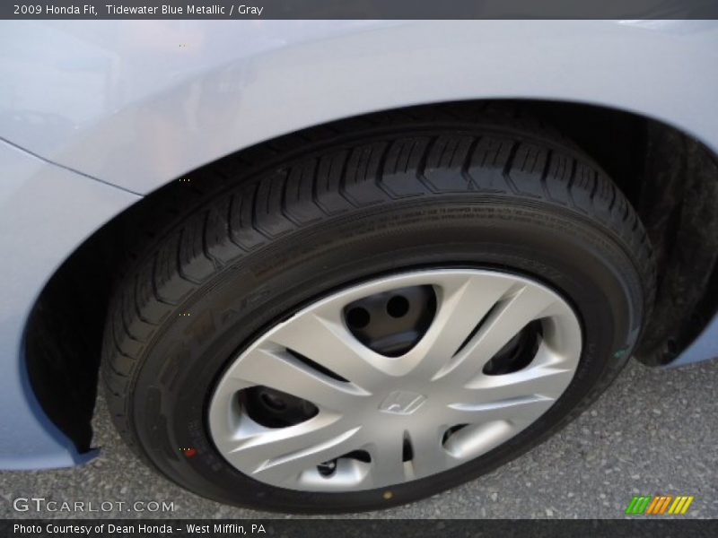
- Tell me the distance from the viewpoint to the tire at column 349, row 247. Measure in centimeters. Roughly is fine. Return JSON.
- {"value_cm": 106}
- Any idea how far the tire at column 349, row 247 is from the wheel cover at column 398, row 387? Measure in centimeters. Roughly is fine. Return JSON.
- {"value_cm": 20}
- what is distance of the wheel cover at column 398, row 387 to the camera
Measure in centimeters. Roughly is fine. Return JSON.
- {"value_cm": 119}
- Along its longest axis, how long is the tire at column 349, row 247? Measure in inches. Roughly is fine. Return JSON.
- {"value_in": 21}
